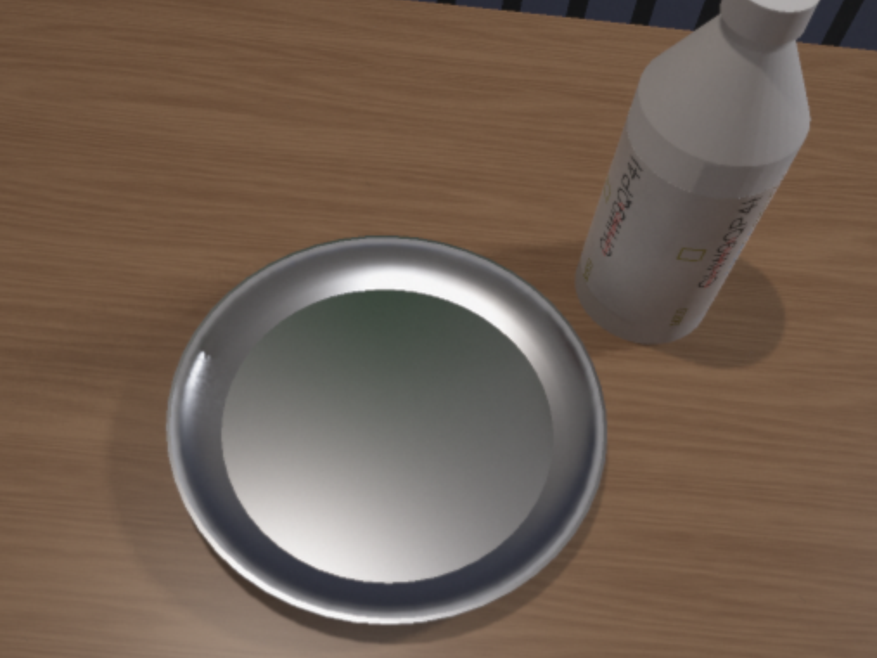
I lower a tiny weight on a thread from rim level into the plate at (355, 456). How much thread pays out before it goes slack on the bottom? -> ~14mm
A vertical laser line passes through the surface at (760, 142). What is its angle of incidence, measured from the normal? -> ~59 degrees
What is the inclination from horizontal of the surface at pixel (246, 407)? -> ~0 degrees
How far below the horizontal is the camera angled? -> ~56 degrees
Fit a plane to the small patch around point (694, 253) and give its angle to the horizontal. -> ~90 degrees
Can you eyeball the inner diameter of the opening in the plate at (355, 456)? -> ~184mm
